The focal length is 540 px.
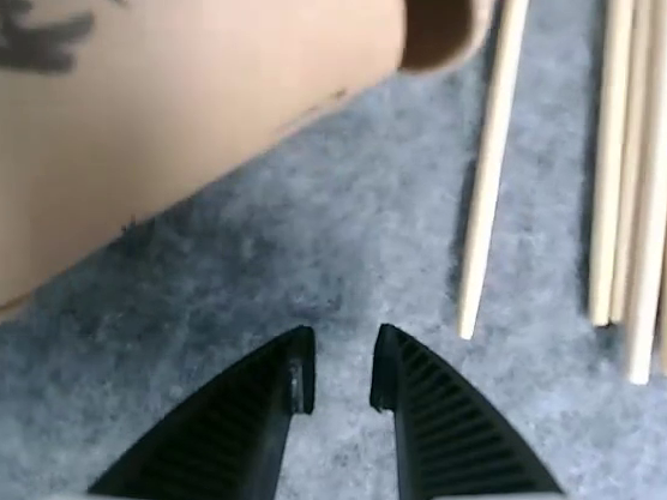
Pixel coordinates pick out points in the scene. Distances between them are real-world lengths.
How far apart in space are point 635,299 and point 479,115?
58 mm

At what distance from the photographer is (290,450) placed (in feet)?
0.440

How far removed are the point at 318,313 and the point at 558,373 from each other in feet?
0.204

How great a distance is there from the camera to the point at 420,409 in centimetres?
9.8

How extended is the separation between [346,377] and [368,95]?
0.228ft

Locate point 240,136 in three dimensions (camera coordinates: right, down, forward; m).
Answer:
(-0.016, -0.019, 0.092)

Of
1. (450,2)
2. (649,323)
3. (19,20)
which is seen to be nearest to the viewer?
(19,20)

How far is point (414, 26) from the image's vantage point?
0.323 ft

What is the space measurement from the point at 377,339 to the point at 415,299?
0.73 inches

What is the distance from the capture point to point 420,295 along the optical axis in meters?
0.134

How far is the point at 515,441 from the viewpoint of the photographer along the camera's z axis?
0.291ft

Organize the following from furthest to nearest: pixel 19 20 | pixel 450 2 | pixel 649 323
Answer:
pixel 649 323 → pixel 450 2 → pixel 19 20

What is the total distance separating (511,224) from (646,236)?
3.1cm

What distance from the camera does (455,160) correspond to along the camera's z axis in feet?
0.436

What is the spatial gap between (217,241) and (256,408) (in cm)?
4.8

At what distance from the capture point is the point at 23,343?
13.2 cm

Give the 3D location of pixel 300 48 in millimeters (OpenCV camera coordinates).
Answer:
(-5, -32, 85)

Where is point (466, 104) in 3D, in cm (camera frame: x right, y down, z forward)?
(3.3, -3.6, 13.2)

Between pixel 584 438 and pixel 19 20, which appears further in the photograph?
pixel 584 438

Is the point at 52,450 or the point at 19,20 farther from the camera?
the point at 52,450

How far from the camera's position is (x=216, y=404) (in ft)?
0.322

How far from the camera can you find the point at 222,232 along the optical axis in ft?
0.434
